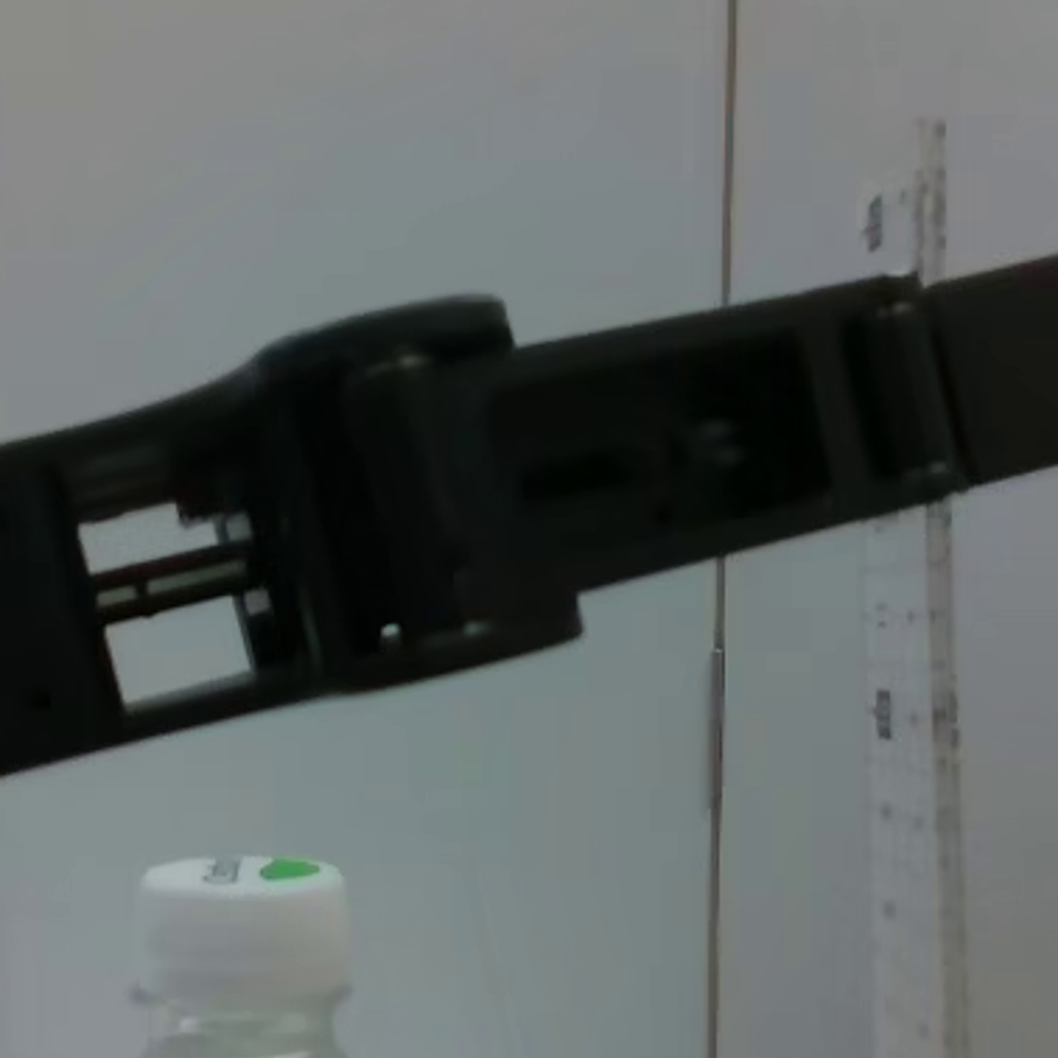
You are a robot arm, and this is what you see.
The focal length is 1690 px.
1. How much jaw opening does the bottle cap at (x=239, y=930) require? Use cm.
Approximately 3.1 centimeters.
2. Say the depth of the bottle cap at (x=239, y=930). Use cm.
It's about 25.0 centimeters away.
